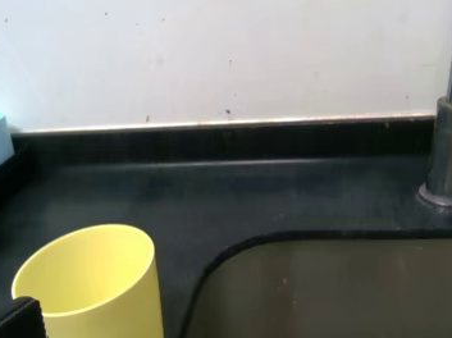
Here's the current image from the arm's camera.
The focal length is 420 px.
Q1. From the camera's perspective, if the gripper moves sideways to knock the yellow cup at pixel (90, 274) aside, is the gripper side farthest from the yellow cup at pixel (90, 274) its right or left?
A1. right

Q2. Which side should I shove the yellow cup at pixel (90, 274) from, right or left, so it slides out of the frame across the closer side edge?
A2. right

